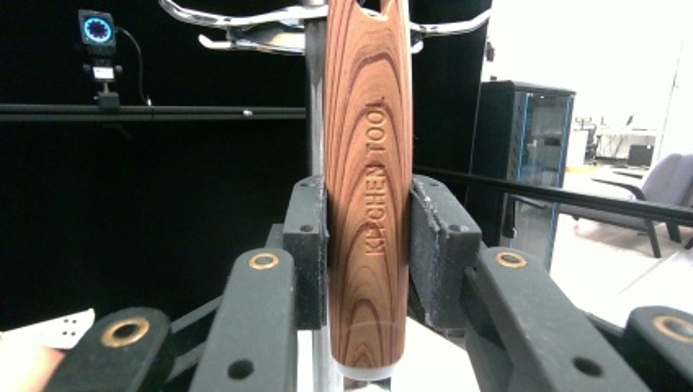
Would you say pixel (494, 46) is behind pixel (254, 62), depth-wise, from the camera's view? yep
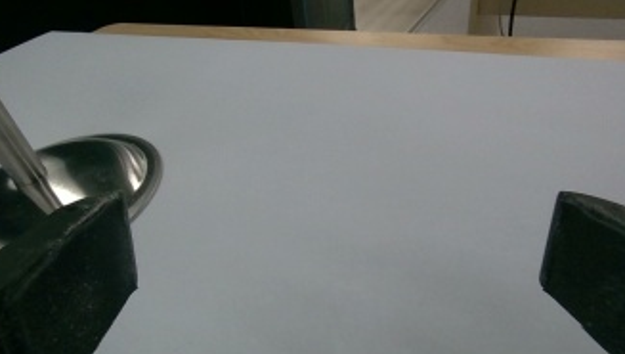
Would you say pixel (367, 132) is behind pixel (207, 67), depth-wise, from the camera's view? nope
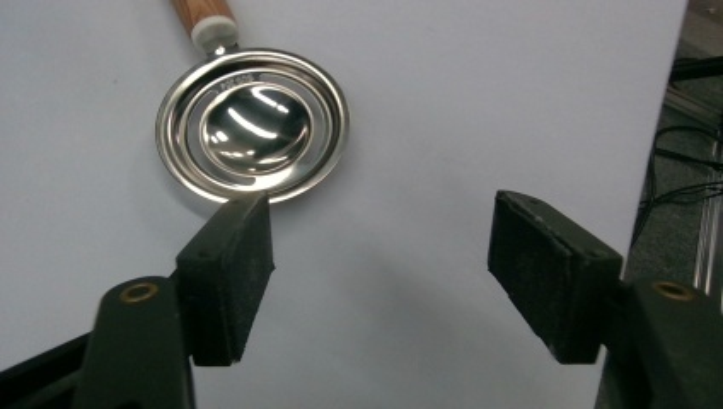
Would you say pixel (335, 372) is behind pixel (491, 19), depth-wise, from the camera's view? nope
